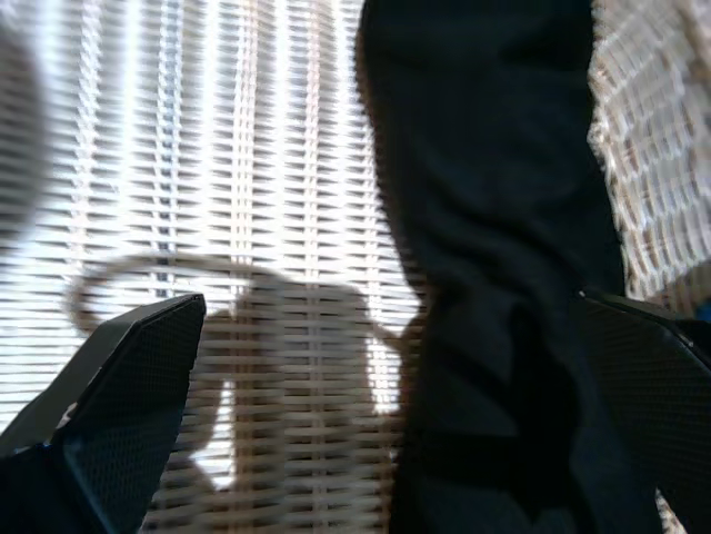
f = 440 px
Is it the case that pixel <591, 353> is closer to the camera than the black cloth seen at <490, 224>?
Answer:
yes
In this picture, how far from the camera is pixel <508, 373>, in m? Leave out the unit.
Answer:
0.133
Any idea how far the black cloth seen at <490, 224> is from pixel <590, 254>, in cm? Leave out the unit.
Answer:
3.4
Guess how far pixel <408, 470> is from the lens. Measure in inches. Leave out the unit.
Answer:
5.8
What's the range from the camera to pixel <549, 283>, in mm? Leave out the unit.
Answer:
134
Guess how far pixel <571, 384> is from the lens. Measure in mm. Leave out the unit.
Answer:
130
